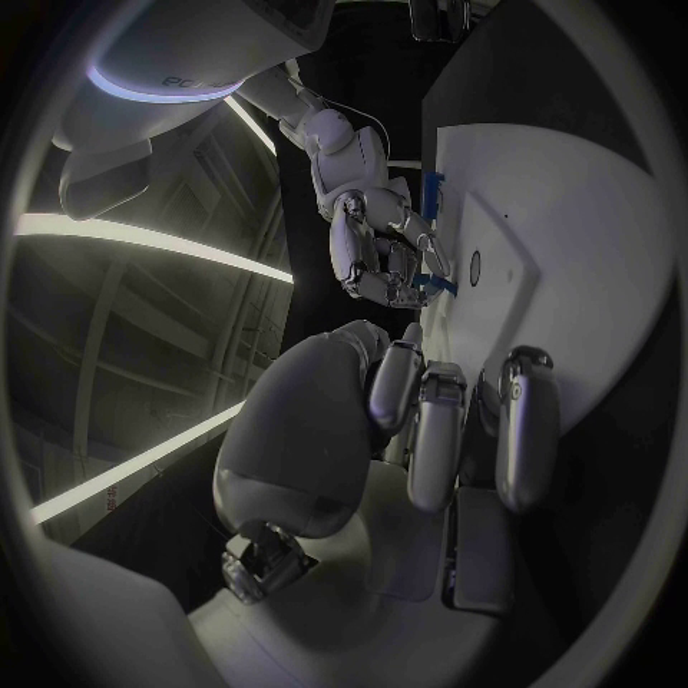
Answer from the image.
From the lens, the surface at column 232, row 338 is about 2.7 m away.
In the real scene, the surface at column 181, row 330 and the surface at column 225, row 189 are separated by 1.6 m, point to point.
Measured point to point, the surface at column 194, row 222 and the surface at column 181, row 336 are 1.1 m apart.
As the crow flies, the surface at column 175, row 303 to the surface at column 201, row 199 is 1.1 m.
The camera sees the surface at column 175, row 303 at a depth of 1.8 m.
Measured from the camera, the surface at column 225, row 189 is 2.0 m away.
